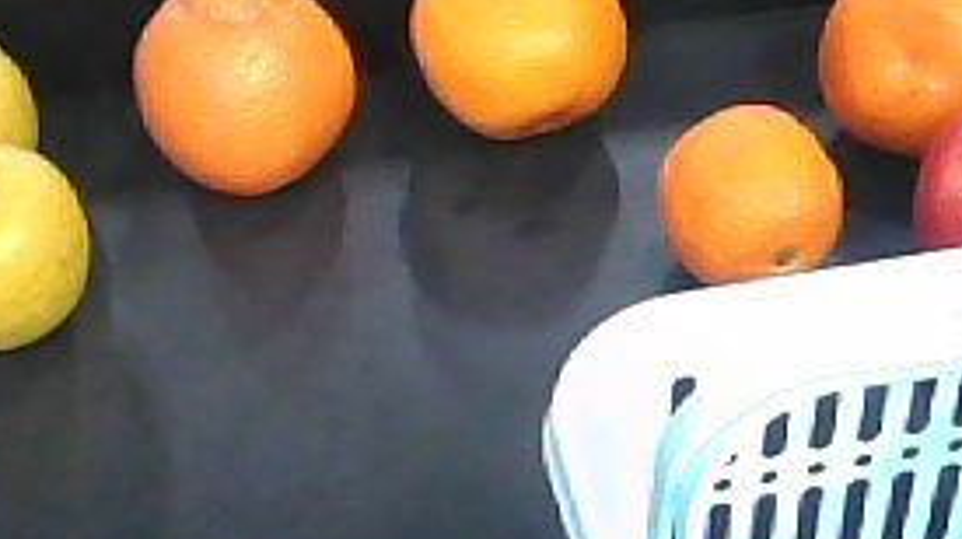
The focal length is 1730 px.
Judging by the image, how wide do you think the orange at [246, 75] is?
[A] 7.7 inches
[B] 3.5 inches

B

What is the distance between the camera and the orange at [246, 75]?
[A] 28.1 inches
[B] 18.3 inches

A

